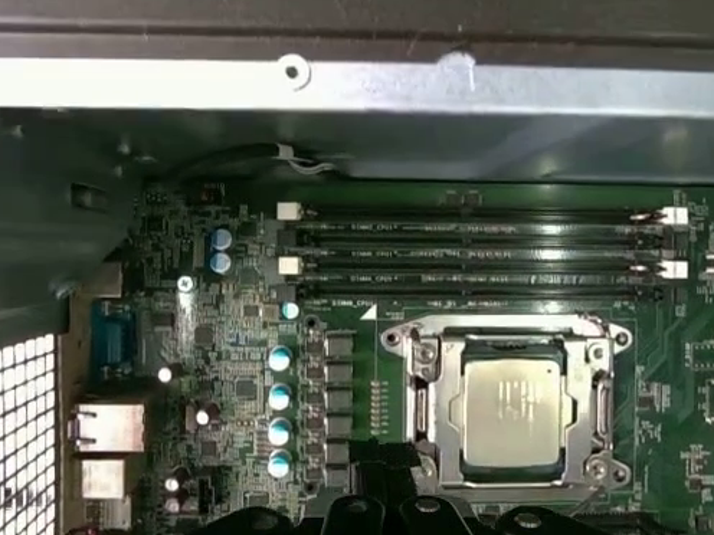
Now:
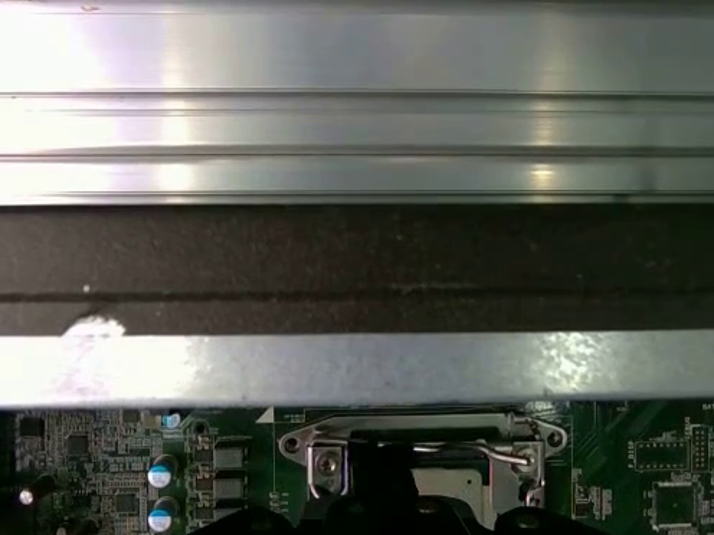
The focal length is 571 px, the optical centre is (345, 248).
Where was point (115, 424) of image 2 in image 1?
[237, 318]
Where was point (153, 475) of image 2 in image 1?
[274, 359]
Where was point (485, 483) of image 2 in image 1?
[563, 373]
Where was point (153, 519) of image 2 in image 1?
[273, 398]
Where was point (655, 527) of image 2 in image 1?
[708, 419]
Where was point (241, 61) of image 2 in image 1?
hidden
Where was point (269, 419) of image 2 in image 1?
[372, 316]
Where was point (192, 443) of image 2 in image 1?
[304, 336]
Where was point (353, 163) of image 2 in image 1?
hidden
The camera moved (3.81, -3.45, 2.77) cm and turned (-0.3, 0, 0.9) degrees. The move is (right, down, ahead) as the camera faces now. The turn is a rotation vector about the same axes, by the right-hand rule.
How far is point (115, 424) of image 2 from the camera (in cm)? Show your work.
In image 1: (237, 318)
Lens distortion: small
With the camera's turn undone = (237, 318) rotated by (0.3, 0, -0.9) degrees = (238, 317)
Shift in x = 238 - 115 = 123 px
Pixels from centre = 238 - 345 = -107 px
Depth = (focal length * move right - pixels from centre * move ahead) / shift = (571 * 3.81 - (-107) * 2.77) / 123 = (2175.51 - (-296.39)) / 123 = 2471.9 / 123 = 20.1 cm
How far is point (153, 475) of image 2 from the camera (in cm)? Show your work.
In image 1: (274, 359)
Lens distortion: small
With the camera's turn undone = (274, 359) rotated by (0.3, 0, -0.9) degrees = (276, 357)
Shift in x = 276 - 153 = 123 px
Pixels from centre = 276 - 345 = -69 px
Depth = (focal length * move right - pixels from centre * move ahead) / shift = (571 * 3.81 - (-69) * 2.77) / 123 = (2175.51 - (-191.13)) / 123 = 2366.64 / 123 = 19.2 cm
